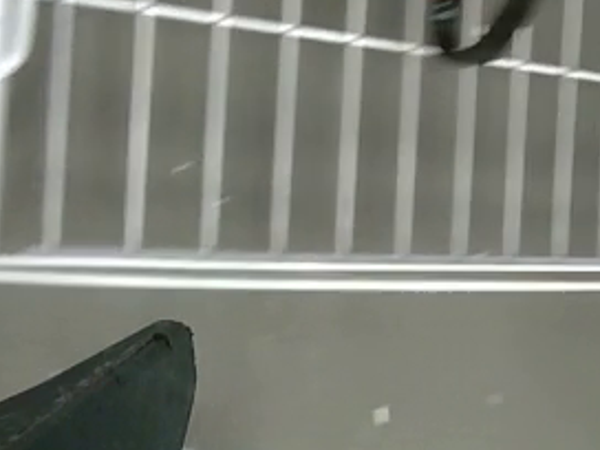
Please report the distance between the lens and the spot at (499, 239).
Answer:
about 0.413 meters
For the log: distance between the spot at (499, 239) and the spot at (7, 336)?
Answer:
about 0.220 meters
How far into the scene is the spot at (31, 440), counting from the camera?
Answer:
about 0.099 meters
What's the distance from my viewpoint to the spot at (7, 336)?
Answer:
about 0.340 meters
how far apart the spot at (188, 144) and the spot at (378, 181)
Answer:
about 0.086 meters
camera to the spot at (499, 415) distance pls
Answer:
about 0.417 meters
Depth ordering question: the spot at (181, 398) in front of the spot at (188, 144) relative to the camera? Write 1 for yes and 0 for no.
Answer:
1
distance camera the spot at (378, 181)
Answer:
about 0.389 meters
